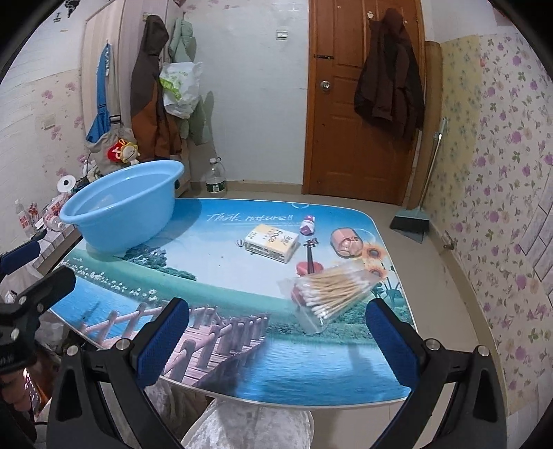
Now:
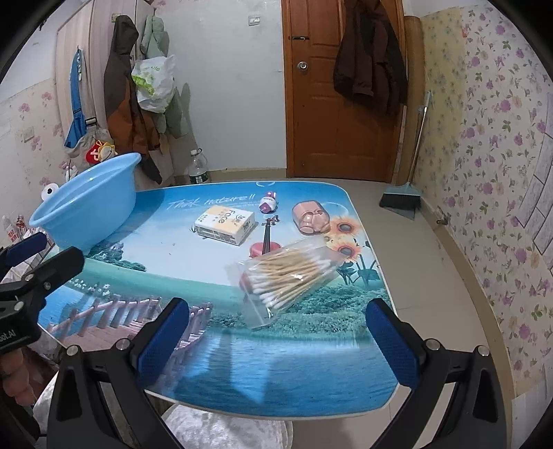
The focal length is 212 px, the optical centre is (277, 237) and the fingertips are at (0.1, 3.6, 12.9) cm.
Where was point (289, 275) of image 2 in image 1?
[335, 292]
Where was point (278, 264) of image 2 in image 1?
[326, 282]
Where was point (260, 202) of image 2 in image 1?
[301, 224]
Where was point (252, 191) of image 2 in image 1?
[290, 212]
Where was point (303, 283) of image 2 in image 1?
[347, 298]
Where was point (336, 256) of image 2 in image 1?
[373, 278]
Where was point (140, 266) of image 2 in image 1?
[189, 275]
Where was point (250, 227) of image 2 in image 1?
[295, 247]
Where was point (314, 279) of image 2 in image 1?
[355, 296]
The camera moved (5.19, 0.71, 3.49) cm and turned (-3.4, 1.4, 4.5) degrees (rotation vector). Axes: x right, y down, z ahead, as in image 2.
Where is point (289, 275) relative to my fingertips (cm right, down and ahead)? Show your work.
Match in image 1: (335, 292)
Lens distortion: too large to triangulate
Depth ≈ 18.6 cm
Right of the camera = (x - centre x) × depth / focal length = (289 - 277) × 18.6 / 212 = 1.1 cm
Down from the camera = (y - centre y) × depth / focal length = (275 - 237) × 18.6 / 212 = 3.3 cm
From the fingertips = (right, down, depth) - fingertips = (1.1, 3.3, 18.6) - (0.1, 3.6, 12.9) = (1.0, -0.3, 5.7) cm
Between the fingers? no
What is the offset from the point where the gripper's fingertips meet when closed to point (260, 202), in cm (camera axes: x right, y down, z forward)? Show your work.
Match in image 1: (301, 224)
Lens distortion: small
Corrected for the turn = (301, 224) rotated by (3.4, -1.4, -4.5) degrees = (294, 210)
Shift in x = 294 - 260 = 34 px
Pixels from centre = 294 - 277 = 17 px
Depth = (focal length × move right - pixels from centre × move ahead) / shift = (212 × 5.19 - 17 × 3.49) / 34 = (1100.28 - 59.33) / 34 = 1040.95 / 34 = 30.6 cm
Right of the camera = (x - centre x) × depth / focal length = (260 - 277) × 30.6 / 212 = -2.5 cm
Down from the camera = (y - centre y) × depth / focal length = (202 - 237) × 30.6 / 212 = -5.1 cm
From the fingertips = (right, down, depth) - fingertips = (-2.5, -5.1, 30.6) - (0.1, 3.6, 12.9) = (-2.6, -8.7, 17.7) cm
Between the fingers? no
